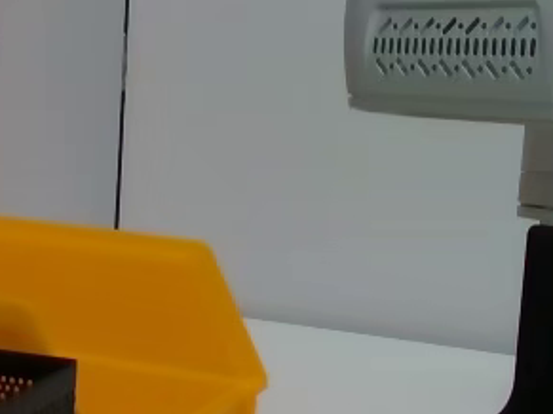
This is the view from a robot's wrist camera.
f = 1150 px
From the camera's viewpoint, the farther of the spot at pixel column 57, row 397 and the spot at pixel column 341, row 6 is the spot at pixel column 341, row 6.
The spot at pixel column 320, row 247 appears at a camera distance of 87.1cm.
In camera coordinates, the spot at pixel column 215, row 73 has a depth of 88.0cm.
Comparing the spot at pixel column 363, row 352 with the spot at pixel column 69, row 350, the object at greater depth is the spot at pixel column 363, row 352.
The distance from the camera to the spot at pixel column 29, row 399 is 36.2cm.
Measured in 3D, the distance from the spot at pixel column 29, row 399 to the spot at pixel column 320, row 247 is 52.0cm.
